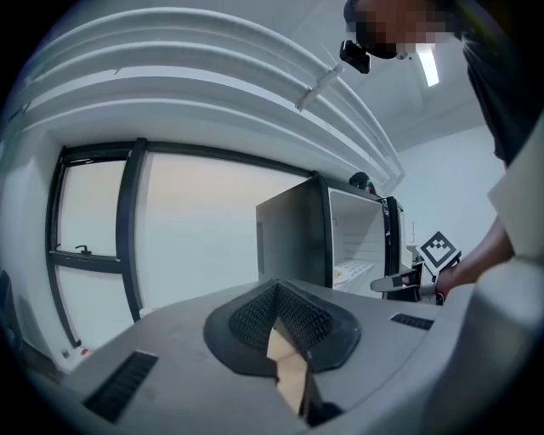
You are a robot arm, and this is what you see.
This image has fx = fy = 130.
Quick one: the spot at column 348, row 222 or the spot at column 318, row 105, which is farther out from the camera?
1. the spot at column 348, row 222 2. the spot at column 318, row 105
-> 2
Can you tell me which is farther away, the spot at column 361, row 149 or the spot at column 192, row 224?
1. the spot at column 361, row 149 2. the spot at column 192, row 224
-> 1
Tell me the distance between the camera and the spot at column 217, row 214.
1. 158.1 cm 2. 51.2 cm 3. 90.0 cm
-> 3
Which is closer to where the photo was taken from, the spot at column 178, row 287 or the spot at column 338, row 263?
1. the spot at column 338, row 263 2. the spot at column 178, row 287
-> 1
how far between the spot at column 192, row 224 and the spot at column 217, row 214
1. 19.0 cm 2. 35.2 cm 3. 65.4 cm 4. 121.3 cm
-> 1
